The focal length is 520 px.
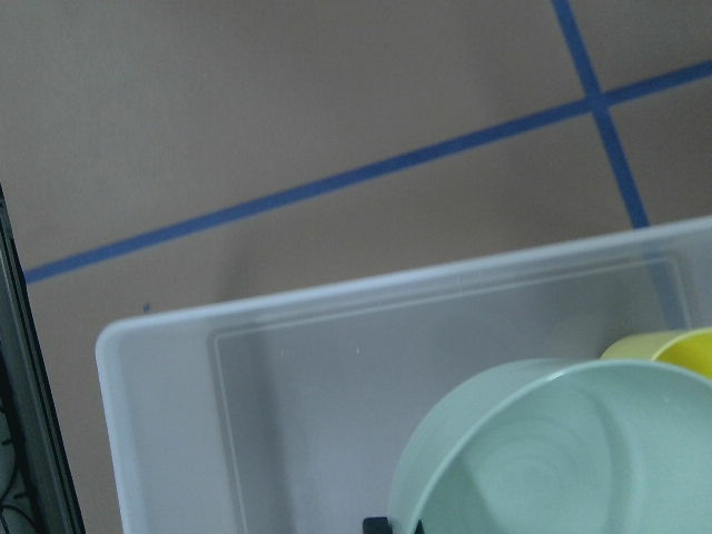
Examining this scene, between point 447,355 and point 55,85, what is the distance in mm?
329

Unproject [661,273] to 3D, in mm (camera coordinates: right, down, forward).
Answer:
(184, 2, 311)

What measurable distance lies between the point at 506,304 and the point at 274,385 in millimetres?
156

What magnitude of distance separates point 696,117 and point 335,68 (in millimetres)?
227

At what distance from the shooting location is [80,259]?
0.36 metres

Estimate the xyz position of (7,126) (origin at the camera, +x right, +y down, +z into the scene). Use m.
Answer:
(-0.249, -0.102, 0.366)

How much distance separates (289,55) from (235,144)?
0.228 feet

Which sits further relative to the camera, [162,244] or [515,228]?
[162,244]

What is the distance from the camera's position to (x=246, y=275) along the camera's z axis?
341 mm

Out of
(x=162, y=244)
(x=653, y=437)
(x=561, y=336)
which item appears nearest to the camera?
(x=653, y=437)

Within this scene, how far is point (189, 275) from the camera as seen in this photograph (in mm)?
346

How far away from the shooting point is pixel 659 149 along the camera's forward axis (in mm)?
316

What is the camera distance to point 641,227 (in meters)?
0.32

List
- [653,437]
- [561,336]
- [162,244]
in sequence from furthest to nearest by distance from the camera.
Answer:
[162,244] > [561,336] > [653,437]

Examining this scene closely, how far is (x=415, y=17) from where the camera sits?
1.106 ft

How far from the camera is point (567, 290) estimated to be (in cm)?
31.7

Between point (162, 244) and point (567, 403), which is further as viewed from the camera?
point (162, 244)

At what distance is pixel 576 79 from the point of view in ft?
1.06

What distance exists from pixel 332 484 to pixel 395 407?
0.208 feet

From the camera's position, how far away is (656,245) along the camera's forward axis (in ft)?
1.03

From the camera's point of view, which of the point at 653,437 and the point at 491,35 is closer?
the point at 653,437

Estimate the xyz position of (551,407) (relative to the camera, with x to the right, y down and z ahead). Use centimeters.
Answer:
(7.4, 5.2, 19.6)

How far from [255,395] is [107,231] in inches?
5.95
